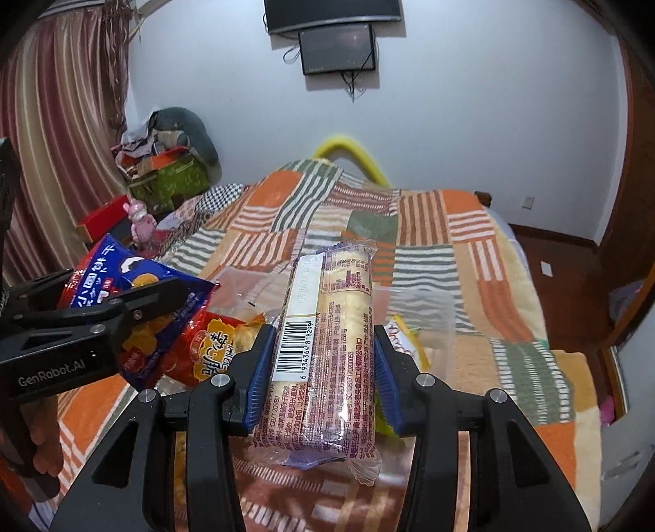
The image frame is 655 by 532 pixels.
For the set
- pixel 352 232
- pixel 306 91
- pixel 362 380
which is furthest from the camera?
pixel 306 91

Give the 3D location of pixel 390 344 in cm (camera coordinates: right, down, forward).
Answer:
(2.9, 3.0, 10.0)

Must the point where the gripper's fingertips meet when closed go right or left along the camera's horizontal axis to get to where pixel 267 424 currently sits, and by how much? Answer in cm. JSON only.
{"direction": "left", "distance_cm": 2.1}

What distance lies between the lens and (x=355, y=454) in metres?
0.072

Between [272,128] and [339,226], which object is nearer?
[339,226]

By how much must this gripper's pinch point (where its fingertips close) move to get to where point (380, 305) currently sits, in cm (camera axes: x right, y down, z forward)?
(5.4, -0.5, 9.8)

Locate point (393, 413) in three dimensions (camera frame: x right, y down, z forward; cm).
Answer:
(2.3, 4.5, 6.8)

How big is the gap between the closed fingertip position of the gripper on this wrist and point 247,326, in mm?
97

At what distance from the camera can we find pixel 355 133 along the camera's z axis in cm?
129.5

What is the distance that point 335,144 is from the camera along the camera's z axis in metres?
1.346

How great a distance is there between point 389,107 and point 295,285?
4.649ft

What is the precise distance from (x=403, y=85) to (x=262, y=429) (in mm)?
1500

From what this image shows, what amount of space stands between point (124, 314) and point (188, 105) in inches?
75.69

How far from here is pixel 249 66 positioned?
3.659ft

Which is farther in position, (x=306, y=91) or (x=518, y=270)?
(x=306, y=91)

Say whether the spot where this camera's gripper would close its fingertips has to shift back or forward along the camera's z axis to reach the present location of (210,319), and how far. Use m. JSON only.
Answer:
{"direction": "forward", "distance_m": 0.092}

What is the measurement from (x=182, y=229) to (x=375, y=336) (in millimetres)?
1035

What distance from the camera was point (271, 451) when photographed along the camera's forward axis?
7.7 centimetres

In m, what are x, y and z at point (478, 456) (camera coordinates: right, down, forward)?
(0.049, 0.057, 0.051)

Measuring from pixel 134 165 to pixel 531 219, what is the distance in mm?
2751

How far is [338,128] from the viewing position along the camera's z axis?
1.295 meters

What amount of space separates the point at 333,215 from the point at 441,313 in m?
0.410

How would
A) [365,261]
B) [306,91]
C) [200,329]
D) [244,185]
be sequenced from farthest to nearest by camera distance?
[306,91] → [244,185] → [200,329] → [365,261]

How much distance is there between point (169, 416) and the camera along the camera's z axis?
6.0cm

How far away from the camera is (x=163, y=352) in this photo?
12.3 centimetres

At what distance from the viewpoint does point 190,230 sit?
0.969 m

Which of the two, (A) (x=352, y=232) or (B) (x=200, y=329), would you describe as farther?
(A) (x=352, y=232)
